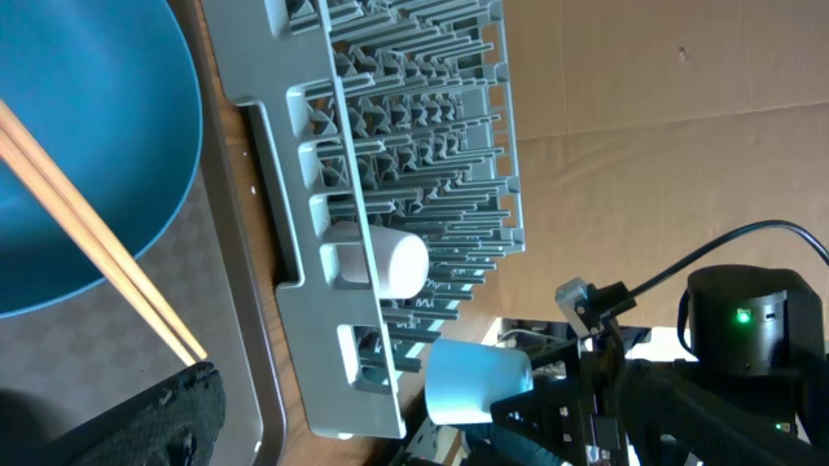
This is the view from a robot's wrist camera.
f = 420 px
1. How far sideways, vertically and forward or back is the dishwasher rack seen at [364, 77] from the tool tip?
1.7 inches to the left, 1.5 inches up, 11.2 inches forward
2. Could you tell me how far to the left or right the blue plate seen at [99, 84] is from the fingers?
7.1 inches to the left
3. If we only count the gripper's forward direction, how far is the blue plate from the fingertips?
7.0 inches
